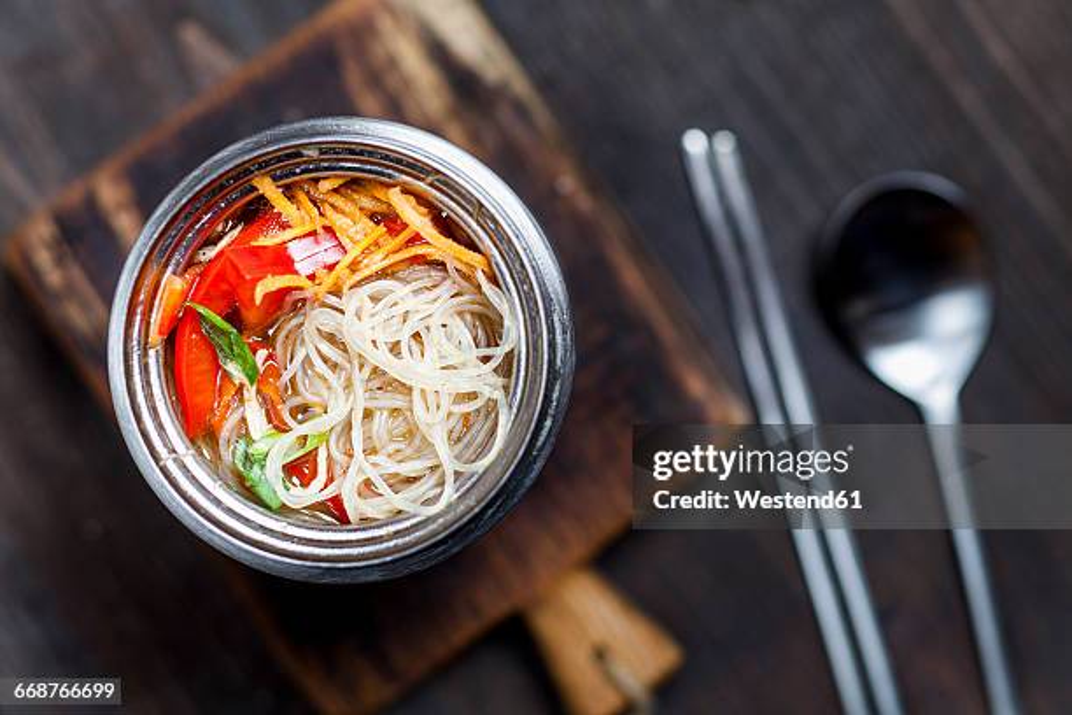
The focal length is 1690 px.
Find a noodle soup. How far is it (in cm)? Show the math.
Location: (340, 349)
Edges: (162, 496), (519, 202)
Apparent size = sqrt((519 - 162)**2 + (496 - 202)**2) = 462 px
True size ~ 9.0 cm
Distance from the camera = focal length * true size / apparent size = 1690 * 9.0 / 462 = 32.9 cm
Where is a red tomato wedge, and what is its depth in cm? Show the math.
Location: (239, 295)
Edges: (179, 403), (286, 223)
Apparent size = sqrt((286 - 179)**2 + (403 - 223)**2) = 209 px
True size ~ 4.1 cm
Distance from the camera = focal length * true size / apparent size = 1690 * 4.1 / 209 = 33.2 cm
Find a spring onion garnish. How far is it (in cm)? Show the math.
Location: (258, 460)
Edges: (242, 477), (326, 433)
Apparent size = sqrt((326 - 242)**2 + (477 - 433)**2) = 95 px
True size ~ 1.8 cm
Distance from the camera = focal length * true size / apparent size = 1690 * 1.8 / 95 = 32.0 cm
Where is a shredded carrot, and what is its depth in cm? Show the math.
Location: (431, 230)
Edges: (387, 193), (489, 270)
Apparent size = sqrt((489 - 387)**2 + (270 - 193)**2) = 128 px
True size ~ 2.5 cm
Distance from the camera = focal length * true size / apparent size = 1690 * 2.5 / 128 = 33.0 cm
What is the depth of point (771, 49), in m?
0.409
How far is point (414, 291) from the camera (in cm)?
33.1
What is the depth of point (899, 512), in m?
0.405
